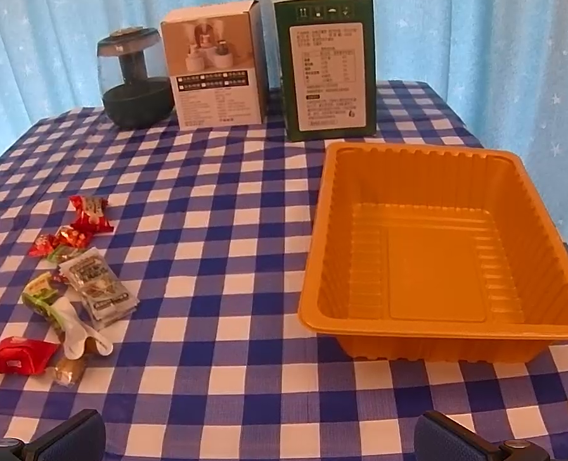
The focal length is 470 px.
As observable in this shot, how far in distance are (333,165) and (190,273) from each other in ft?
0.59

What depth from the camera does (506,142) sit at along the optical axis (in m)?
0.93

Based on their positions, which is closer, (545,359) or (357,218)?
(545,359)

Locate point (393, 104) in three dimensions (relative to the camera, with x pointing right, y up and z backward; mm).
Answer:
(182, 214, -765)

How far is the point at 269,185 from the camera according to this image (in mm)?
576

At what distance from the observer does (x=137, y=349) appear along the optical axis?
0.38 meters

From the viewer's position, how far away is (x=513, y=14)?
769 mm

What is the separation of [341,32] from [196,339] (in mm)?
425

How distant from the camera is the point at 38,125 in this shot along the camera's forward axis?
34.79 inches

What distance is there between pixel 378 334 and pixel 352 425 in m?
0.07

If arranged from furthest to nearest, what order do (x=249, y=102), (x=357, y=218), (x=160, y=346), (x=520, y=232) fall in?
(x=249, y=102) > (x=357, y=218) > (x=520, y=232) > (x=160, y=346)

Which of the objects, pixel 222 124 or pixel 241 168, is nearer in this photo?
pixel 241 168

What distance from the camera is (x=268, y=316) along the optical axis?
404mm

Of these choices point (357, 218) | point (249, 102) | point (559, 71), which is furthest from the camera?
point (559, 71)

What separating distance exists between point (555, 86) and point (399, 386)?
2.560 feet

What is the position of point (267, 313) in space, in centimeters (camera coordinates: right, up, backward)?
(-1.4, -7.1, -40.8)

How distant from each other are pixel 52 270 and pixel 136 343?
0.17 metres

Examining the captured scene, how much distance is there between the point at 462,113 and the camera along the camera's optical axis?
3.099ft

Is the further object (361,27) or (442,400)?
(361,27)

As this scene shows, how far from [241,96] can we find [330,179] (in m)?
0.32

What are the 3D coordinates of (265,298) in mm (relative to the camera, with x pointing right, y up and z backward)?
(-17, -61, -424)

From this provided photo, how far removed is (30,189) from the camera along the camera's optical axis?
2.095ft

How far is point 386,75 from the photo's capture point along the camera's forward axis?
0.89m
